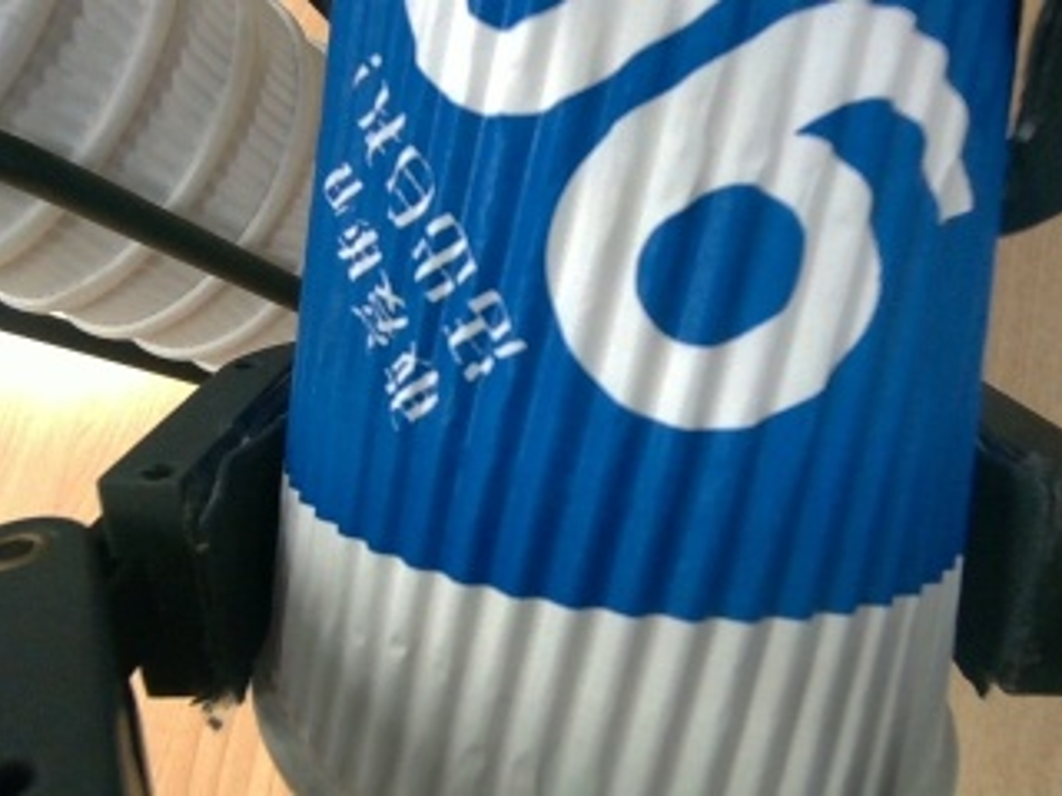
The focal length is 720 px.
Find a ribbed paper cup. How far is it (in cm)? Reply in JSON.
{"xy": [655, 217], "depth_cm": 5.2}
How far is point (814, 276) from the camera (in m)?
0.05
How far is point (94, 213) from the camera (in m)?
0.10
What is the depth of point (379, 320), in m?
0.06
